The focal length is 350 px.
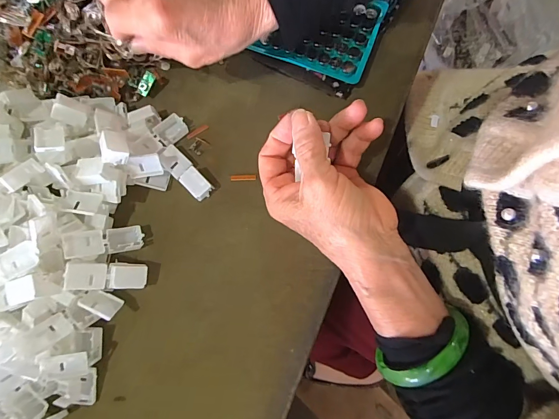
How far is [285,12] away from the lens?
0.26 meters

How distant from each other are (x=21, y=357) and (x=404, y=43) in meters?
0.40

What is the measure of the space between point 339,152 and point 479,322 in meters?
0.18

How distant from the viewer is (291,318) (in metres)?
0.28

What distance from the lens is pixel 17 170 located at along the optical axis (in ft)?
0.82

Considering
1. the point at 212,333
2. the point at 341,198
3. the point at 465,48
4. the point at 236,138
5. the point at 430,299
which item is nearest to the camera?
the point at 341,198

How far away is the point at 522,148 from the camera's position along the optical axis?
0.695 ft

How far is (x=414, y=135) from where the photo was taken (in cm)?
36.4

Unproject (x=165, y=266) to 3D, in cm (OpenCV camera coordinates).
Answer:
(-9.5, 4.8, 29.2)

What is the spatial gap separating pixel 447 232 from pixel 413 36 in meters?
0.19

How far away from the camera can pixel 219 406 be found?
0.27m

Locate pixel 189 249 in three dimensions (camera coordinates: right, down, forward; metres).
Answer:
(-0.075, 0.034, 0.294)

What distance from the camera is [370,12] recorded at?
326mm

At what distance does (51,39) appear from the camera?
29.9cm

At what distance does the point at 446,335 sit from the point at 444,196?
12.3 cm

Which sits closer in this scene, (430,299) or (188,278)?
(430,299)

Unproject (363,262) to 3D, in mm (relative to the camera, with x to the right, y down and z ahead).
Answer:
(55, 35, 228)

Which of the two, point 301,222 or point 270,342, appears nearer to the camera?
point 301,222

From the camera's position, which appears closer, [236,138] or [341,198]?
[341,198]

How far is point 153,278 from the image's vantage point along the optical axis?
28.9 centimetres

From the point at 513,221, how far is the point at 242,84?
0.820 feet

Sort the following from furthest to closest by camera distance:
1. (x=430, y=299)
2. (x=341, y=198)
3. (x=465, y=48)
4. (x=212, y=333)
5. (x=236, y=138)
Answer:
(x=465, y=48)
(x=236, y=138)
(x=212, y=333)
(x=430, y=299)
(x=341, y=198)

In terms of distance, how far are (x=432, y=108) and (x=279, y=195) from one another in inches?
9.54
